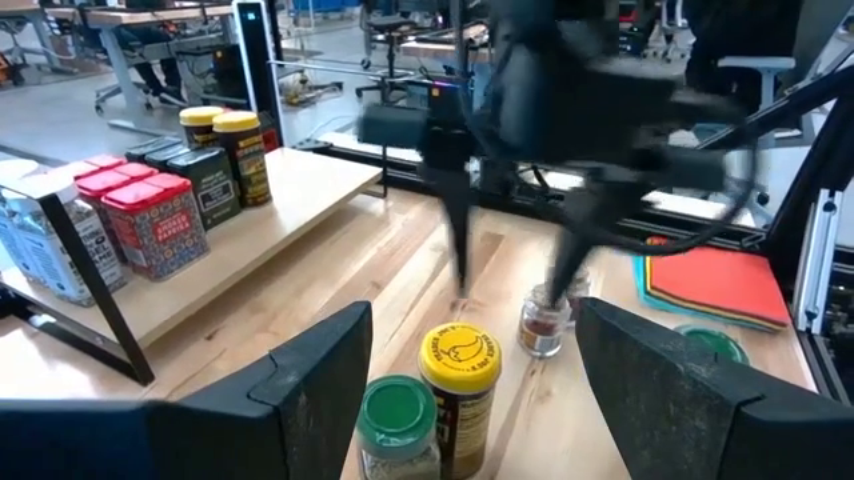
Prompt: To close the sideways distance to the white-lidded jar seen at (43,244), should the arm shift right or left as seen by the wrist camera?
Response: left

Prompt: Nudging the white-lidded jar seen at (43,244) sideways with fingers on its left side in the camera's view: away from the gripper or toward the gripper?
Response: toward the gripper

